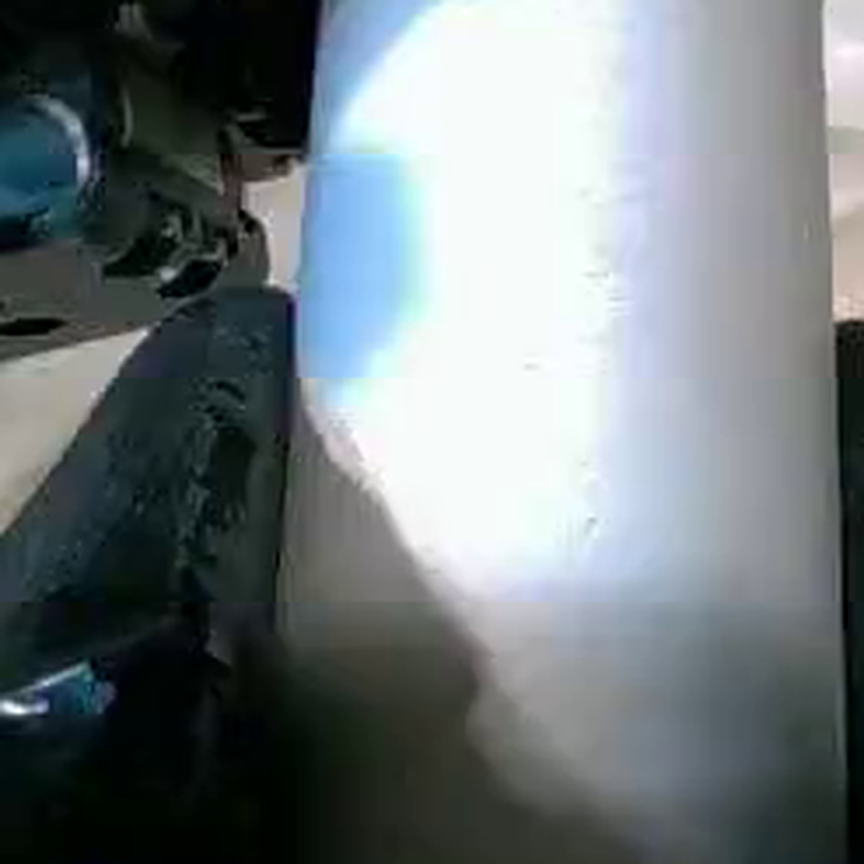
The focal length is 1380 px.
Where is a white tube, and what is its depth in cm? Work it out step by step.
Position in the image: (568, 666)
Endpoints: (302, 430), (830, 430)
Size in pixels = 830 − 302 = 528 px
Real size ≈ 3.6 cm
Depth = focal length × real size / size in pixels = 1380 × 3.6 / 528 = 9.4 cm
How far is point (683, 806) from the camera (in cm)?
8.4
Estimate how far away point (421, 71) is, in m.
0.100
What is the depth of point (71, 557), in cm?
8.0
